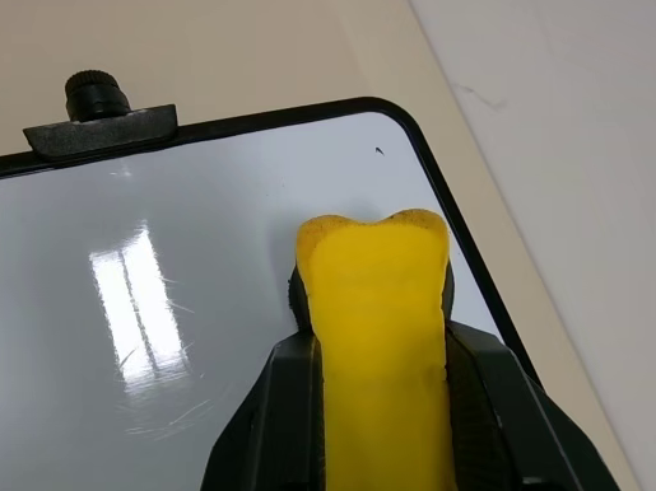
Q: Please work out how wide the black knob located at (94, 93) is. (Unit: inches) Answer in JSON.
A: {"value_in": 0.4}
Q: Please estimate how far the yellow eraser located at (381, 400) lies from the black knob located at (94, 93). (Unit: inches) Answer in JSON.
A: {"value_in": 3.3}
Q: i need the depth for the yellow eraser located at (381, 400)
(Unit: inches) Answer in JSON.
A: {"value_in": 3.5}
